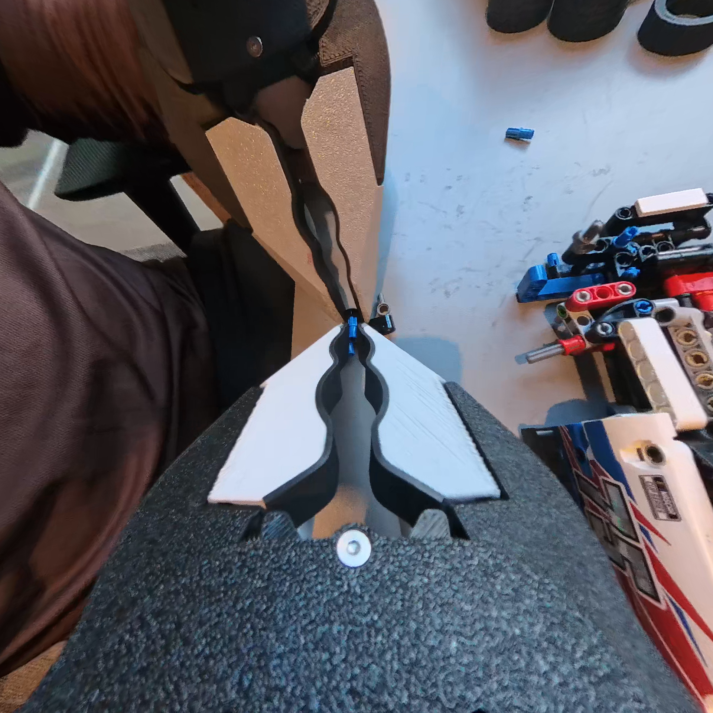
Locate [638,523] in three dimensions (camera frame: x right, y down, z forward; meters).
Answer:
(0.088, 0.052, 0.093)

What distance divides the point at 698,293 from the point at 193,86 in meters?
0.215

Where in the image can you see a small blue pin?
(351, 335)

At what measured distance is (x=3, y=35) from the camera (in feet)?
0.641

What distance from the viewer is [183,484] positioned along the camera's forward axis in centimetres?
6.6

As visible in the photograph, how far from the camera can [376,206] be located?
0.131 m

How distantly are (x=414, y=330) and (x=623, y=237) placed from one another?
0.098m

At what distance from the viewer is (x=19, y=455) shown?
0.159 metres

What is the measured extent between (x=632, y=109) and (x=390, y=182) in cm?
14.6

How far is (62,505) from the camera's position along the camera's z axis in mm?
174

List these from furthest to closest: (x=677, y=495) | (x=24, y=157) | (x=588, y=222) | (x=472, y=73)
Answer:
(x=24, y=157), (x=472, y=73), (x=588, y=222), (x=677, y=495)

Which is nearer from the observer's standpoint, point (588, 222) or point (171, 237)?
point (588, 222)

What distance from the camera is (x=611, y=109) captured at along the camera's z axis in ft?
0.593

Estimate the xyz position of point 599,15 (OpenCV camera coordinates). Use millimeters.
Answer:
(151, -212, 186)

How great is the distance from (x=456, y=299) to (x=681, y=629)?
142 millimetres

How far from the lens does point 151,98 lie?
21.7 centimetres

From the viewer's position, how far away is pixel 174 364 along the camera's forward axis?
239 millimetres

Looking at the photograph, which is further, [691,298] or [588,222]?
[588,222]
